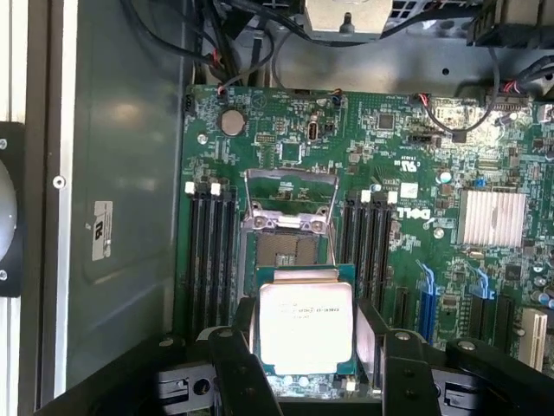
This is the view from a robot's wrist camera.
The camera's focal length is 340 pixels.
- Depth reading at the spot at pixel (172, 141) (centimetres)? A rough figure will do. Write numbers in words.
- twenty-six centimetres
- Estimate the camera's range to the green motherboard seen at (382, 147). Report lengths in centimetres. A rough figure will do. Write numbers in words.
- twenty-seven centimetres
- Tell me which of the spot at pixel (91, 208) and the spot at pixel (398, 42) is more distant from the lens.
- the spot at pixel (398, 42)
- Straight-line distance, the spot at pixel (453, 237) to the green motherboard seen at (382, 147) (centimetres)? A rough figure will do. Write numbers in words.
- nine centimetres
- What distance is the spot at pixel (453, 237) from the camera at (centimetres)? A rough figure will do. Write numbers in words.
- twenty-seven centimetres
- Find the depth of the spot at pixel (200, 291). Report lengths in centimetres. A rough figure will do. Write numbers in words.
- twenty-eight centimetres
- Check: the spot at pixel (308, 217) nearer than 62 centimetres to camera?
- yes
